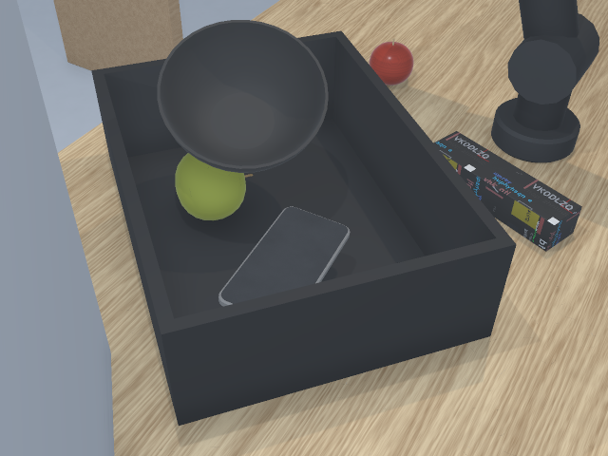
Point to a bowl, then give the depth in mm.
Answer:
(242, 95), 796 mm

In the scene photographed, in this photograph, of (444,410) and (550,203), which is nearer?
(444,410)

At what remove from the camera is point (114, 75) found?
816mm

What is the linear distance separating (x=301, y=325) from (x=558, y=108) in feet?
1.54

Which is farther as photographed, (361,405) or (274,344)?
(361,405)

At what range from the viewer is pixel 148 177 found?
86.3 cm

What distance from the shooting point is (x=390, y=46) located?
99.5 cm

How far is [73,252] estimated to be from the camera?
20.94 inches

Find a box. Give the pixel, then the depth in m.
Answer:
[512,193], 0.790 m

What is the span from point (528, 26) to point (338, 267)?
350 mm

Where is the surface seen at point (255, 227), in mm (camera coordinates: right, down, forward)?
(-54, -1, 800)

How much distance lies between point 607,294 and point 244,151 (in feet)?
1.31

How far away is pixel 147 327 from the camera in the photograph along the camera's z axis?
0.70 metres

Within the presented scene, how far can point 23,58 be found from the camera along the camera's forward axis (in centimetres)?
44.0

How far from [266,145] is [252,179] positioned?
0.09 m

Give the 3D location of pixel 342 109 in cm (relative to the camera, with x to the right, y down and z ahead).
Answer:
(4.8, -14.8, 91.4)

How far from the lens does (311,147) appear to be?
91.0 centimetres

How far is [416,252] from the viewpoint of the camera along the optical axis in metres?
0.77

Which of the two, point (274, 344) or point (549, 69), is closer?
point (274, 344)
